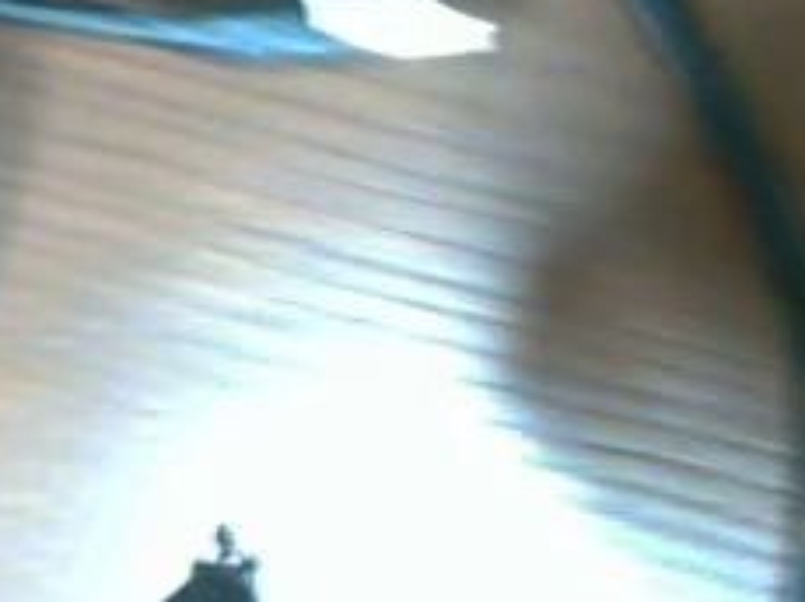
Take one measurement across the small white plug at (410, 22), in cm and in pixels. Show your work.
True span ≈ 2.2 cm
Edges: (309, 22), (491, 22)
Span in the image = 491 − 309 = 182 px
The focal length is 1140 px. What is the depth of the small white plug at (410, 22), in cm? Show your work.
Distance from the camera = focal length × true span ÷ span in the image = 1140 × 2.2 ÷ 182 = 13.8 cm
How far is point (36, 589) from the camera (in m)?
0.150
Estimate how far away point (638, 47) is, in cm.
13.0
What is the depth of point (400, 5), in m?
0.135
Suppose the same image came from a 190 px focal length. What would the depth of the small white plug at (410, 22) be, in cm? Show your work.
Distance from the camera = focal length × true span ÷ span in the image = 190 × 2.2 ÷ 182 = 2.3 cm
